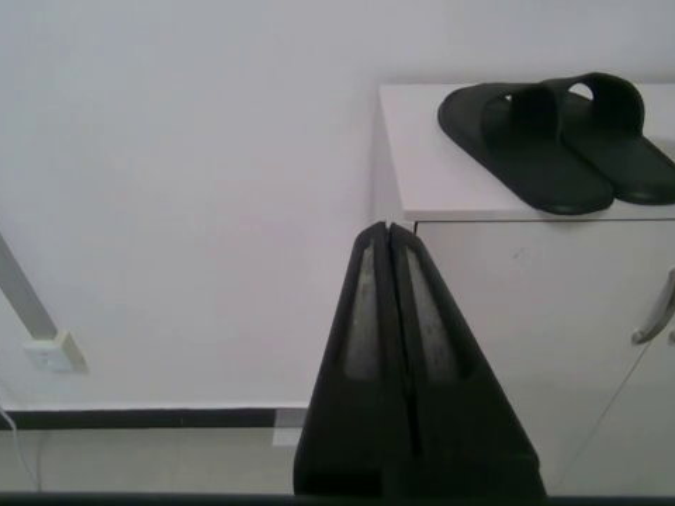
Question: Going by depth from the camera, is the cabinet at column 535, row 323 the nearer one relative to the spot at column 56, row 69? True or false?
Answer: True.

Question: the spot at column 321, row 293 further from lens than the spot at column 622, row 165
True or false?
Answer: True.

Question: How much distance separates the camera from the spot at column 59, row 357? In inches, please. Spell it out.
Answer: Twenty-eight inches.

